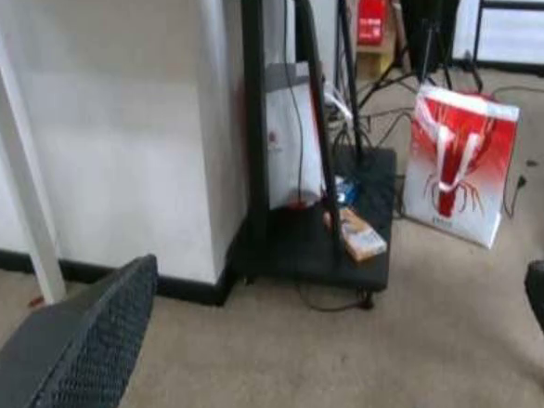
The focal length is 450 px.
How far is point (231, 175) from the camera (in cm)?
115.2
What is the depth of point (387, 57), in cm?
243.8
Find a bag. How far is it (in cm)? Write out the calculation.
Position in the image: (462, 134)
Endpoints: (408, 157), (506, 175)
Size in pixels = √((506 - 408)² + (175 - 157)²) = 100 px
Physical size ≈ 27.9 cm
Distance from the camera = focal length · physical size / size in pixels = 450 · 27.9 / 100 = 125.5 cm
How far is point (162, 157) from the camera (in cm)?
101.8
